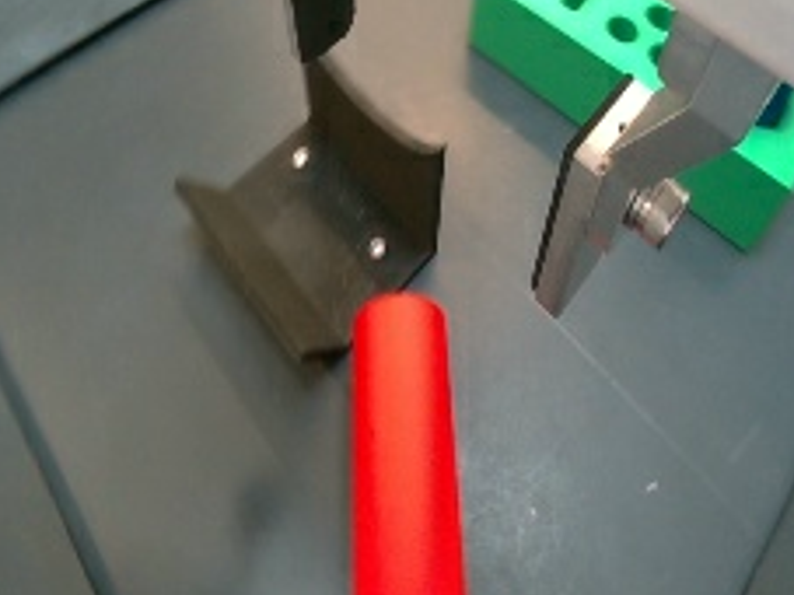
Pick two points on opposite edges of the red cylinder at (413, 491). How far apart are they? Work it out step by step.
Actual span ≈ 4.9 cm
Edges: (351, 491), (459, 491)
Apparent span = 459 - 351 = 108 px
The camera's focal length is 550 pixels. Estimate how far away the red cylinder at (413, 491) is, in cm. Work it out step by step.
Depth = focal length × actual span / apparent span = 550 × 4.9 / 108 = 25.0 cm
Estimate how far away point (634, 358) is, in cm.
31.7
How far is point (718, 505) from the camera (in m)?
0.28
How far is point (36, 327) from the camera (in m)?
0.32
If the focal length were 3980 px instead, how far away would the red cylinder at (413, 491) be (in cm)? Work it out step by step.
Depth = focal length × actual span / apparent span = 3980 × 4.9 / 108 = 180.6 cm
